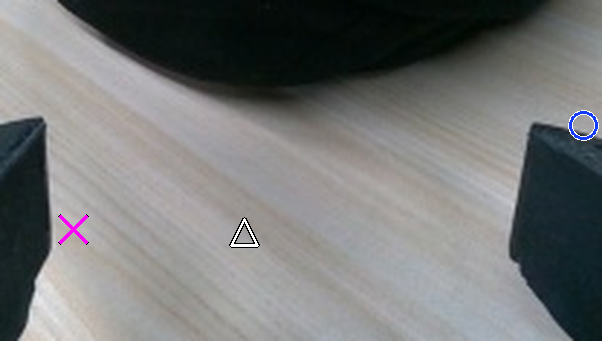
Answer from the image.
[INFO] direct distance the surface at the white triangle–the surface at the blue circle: 88 millimetres.
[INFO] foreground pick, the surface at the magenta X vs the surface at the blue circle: The surface at the magenta X.
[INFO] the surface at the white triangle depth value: 143 millimetres.
